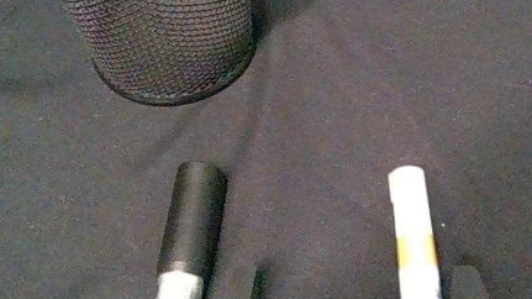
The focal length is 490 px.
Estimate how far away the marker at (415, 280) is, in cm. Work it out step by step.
True span ≈ 1.5 cm
Edges: (399, 282), (440, 277)
Span in the image = √((440 − 399)² + (282 − 277)²) = 41 px
Distance = focal length × true span / span in the image = 490 × 1.5 / 41 = 17.9 cm
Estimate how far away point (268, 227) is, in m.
0.202
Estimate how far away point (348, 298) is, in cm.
18.8
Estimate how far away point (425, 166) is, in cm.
22.0
